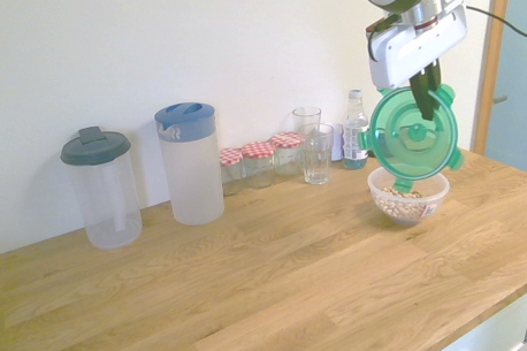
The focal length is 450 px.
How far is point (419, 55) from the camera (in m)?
0.689
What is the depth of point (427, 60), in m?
0.702
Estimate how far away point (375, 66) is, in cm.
67.2
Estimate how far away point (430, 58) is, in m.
0.705
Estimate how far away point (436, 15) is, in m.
0.672
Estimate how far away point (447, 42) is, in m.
0.715
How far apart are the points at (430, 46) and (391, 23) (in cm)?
8.4
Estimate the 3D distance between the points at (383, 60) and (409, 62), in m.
0.052
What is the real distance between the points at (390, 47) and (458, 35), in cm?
15.3
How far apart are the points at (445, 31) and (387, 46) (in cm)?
12.8
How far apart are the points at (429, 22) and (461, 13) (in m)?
0.092
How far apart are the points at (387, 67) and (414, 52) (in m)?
0.059
